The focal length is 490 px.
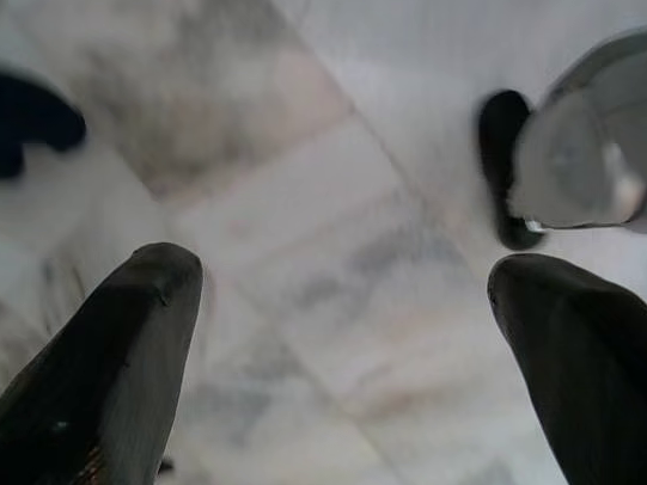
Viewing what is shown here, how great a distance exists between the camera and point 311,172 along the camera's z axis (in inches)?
25.08

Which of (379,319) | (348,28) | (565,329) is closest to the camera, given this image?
(565,329)

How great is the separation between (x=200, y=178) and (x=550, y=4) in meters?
0.48

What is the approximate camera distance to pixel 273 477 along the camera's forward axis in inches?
30.28

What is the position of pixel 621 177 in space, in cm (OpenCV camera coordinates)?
(14.5, -3.2, 23.4)

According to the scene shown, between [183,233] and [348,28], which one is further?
[183,233]

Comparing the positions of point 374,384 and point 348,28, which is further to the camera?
point 374,384

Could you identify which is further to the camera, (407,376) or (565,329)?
(407,376)

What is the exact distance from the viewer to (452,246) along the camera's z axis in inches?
24.64

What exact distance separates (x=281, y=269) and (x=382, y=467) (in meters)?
0.34

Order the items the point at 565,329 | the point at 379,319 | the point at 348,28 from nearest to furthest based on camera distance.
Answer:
the point at 565,329
the point at 348,28
the point at 379,319

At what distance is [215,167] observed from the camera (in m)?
0.66

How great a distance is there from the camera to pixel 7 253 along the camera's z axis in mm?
816

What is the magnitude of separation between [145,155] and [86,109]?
0.371 feet

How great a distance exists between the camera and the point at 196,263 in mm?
97

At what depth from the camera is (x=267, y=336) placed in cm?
70.5

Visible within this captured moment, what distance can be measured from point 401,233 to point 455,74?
206mm

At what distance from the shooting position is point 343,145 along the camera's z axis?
2.038 feet

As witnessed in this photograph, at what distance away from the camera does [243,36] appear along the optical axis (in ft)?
2.02

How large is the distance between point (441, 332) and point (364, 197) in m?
0.21

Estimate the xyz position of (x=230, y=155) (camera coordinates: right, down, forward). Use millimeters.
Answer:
(-127, -118, 653)

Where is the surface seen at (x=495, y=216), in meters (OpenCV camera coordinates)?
(0.217, -0.033, 0.609)

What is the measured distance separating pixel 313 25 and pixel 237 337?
0.44 m
